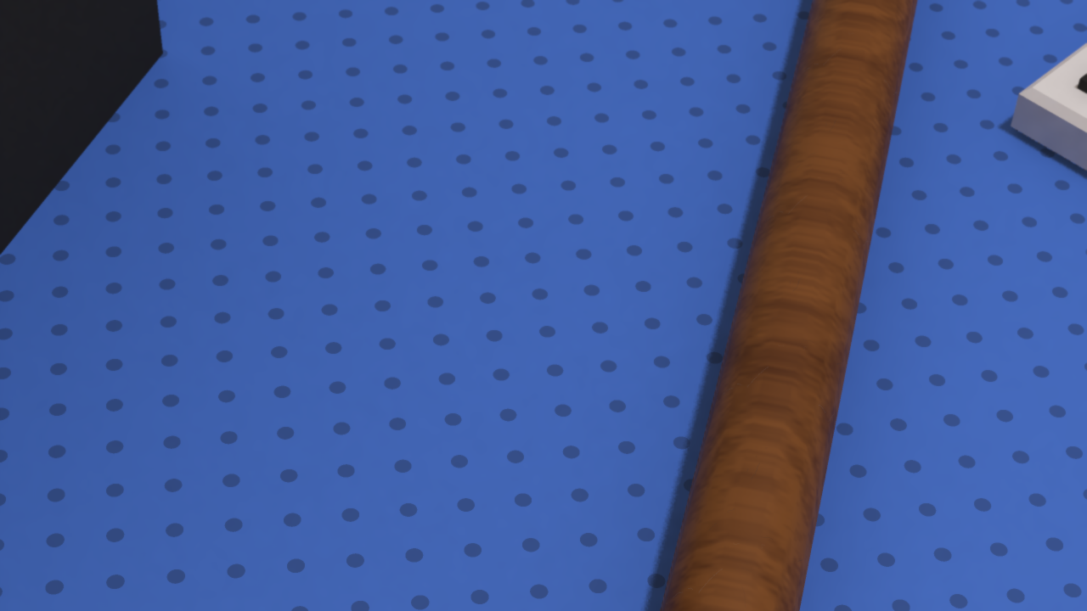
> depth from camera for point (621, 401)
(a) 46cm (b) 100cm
(a) 46cm
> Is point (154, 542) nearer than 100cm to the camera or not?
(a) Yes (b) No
(a) Yes
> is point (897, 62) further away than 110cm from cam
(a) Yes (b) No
(b) No
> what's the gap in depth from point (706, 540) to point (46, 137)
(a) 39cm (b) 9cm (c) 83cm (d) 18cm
(b) 9cm
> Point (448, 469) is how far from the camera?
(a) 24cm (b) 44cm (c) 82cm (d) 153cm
(b) 44cm
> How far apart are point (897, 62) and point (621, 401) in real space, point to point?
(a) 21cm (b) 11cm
(b) 11cm
